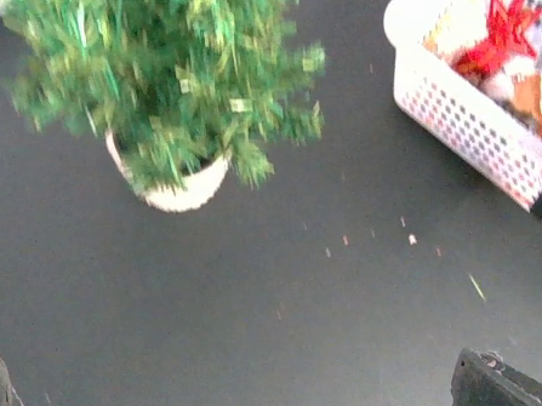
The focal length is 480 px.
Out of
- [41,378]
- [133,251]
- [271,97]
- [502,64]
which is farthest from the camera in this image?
[502,64]

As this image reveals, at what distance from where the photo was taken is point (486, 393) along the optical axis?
0.275 ft

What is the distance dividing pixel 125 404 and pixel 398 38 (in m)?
0.370

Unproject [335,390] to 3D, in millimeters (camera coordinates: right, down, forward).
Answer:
(51, 150, 380)

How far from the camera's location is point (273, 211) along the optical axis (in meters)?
0.441

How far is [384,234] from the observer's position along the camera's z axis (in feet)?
1.459

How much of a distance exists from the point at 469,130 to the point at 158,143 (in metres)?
0.310

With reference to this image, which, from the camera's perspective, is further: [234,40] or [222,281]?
[222,281]

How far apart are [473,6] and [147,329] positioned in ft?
1.471

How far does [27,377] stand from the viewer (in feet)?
1.163

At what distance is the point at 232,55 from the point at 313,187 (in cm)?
24.0

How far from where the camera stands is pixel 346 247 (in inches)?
17.11

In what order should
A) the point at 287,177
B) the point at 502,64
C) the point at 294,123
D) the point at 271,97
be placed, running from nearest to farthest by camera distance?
the point at 271,97
the point at 294,123
the point at 287,177
the point at 502,64

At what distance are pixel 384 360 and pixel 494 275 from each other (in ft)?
0.430

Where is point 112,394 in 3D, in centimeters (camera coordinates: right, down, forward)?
(-12.4, 14.9, 35.8)

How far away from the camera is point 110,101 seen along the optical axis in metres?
0.256

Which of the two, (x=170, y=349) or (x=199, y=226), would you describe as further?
(x=199, y=226)

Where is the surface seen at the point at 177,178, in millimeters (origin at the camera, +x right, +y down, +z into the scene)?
(-48, -12, 240)

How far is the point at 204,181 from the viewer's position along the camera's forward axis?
39.4 centimetres

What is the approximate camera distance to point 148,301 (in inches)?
15.45

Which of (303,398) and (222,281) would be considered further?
(222,281)

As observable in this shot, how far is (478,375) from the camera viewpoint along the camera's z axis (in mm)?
87

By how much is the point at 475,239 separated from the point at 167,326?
0.949 ft
